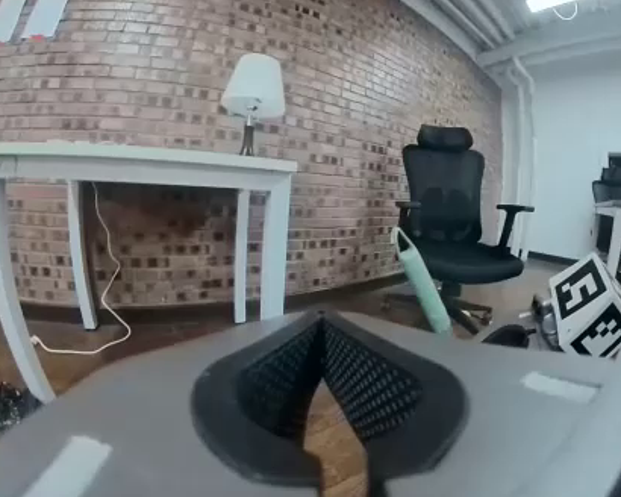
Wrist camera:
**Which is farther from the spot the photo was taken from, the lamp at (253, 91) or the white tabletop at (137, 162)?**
The lamp, I'd say.

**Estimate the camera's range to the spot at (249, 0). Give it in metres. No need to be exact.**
Looks like 0.75 m.

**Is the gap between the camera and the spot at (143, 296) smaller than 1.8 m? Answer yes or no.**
yes

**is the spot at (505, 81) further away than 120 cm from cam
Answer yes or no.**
yes

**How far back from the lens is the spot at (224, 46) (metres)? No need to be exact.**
0.80 m, roughly.

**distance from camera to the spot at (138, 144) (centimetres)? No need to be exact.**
The depth is 80 cm.

